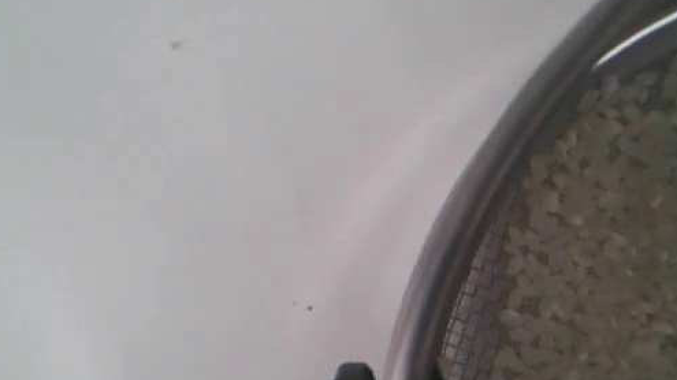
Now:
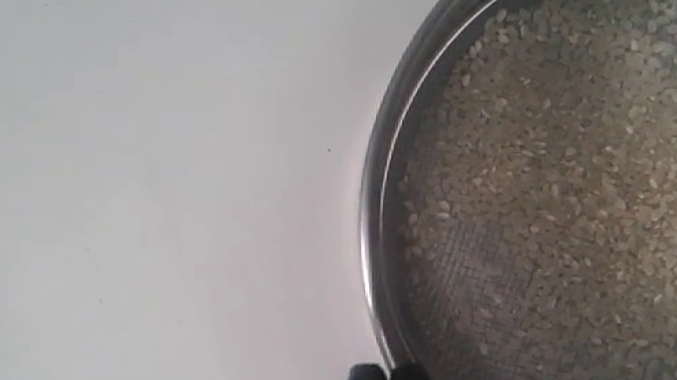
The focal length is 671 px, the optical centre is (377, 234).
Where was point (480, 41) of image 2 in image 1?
[574, 131]
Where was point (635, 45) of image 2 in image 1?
out of view
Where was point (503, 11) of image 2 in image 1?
[613, 79]
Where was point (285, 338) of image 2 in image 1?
out of view
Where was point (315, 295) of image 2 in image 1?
out of view
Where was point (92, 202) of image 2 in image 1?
out of view
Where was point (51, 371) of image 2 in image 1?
out of view
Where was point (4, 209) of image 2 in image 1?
out of view
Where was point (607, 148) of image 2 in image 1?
out of view
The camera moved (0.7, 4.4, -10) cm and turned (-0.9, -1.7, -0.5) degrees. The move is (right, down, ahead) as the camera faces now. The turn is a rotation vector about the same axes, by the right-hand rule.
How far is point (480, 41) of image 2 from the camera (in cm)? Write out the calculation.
Match in image 1: (574, 131)
Lens distortion: small
Without the rotation = (574, 131) rotated by (0.9, 1.7, 0.5) degrees = (597, 121)
Disparity in x = 597 - 480 = 117 px
Pixels from centre = 597 - 377 = 220 px
Depth = (focal length * move right - pixels from centre * move ahead) / disparity = (671 * 0.7 - 220 * (-10)) / 117 = (469.7 - (-2200)) / 117 = 2669.7 / 117 = 22.8 cm
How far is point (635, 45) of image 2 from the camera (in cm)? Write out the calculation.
Match in image 1: out of view, so can't triangulate
Depth by eye ≈ 23.0 cm
